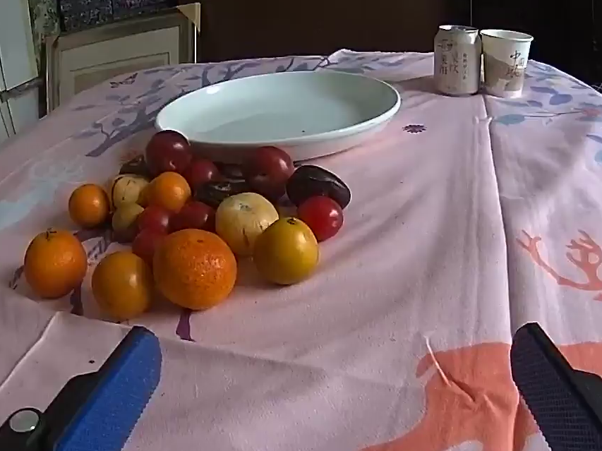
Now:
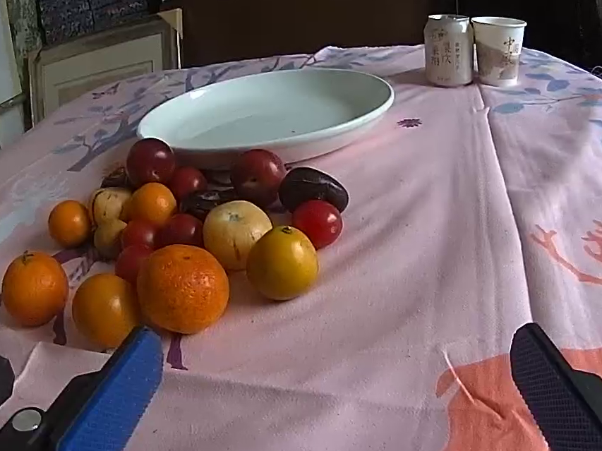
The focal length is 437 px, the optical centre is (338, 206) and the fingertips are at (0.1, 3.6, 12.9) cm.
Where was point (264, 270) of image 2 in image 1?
[269, 257]
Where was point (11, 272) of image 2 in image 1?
[34, 246]
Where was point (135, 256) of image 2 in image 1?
[151, 238]
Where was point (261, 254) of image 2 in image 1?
[267, 242]
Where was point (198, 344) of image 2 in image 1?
[205, 319]
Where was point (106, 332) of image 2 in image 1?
[123, 304]
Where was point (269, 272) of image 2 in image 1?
[273, 258]
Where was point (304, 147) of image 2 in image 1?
[313, 147]
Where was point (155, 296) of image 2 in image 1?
[169, 274]
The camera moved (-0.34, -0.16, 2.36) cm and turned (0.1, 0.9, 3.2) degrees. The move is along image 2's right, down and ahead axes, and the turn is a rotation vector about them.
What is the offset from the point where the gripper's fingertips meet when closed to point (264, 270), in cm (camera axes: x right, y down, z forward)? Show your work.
In image 1: (269, 257)
Lens distortion: small
Without the rotation = (269, 257) rotated by (-0.1, -0.9, -3.2) degrees = (265, 262)
Parallax in y = 262 - 270 = -8 px, too small to triangulate
Depth by eye ≈ 21.3 cm
Right of the camera = (x - centre x) * depth / focal length = (264 - 338) * 21.3 / 437 = -3.6 cm
Down from the camera = (y - centre y) * depth / focal length = (270 - 206) * 21.3 / 437 = 3.1 cm
Offset = (right, down, depth) - fingertips = (-3.6, 3.1, 21.3) - (0.1, 3.6, 12.9) = (-3.7, -0.5, 8.4) cm
Between the fingers? no
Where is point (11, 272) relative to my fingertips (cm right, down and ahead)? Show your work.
In image 1: (34, 246)
Lens distortion: too large to triangulate
Depth by eye ≈ 20.1 cm
Right of the camera ≈ -19.2 cm
Down from the camera ≈ 3.8 cm
Offset = (right, down, depth) - fingertips = (-19.2, 3.8, 20.1) - (0.1, 3.6, 12.9) = (-19.3, 0.2, 7.2) cm
Between the fingers? no
